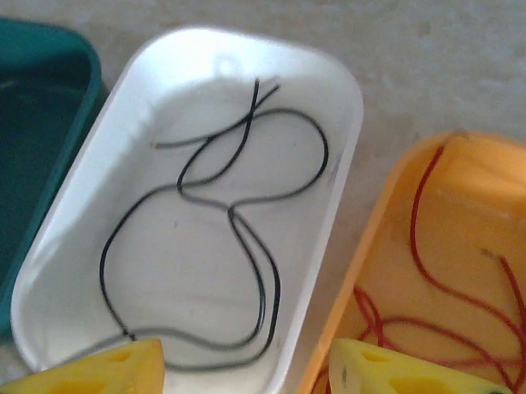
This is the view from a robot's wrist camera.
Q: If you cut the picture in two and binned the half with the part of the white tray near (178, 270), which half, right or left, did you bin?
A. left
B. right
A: A
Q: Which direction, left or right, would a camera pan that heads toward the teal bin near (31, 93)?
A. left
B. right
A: A
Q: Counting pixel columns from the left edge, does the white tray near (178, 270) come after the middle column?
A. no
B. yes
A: A
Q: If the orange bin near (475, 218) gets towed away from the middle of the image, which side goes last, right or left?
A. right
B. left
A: B
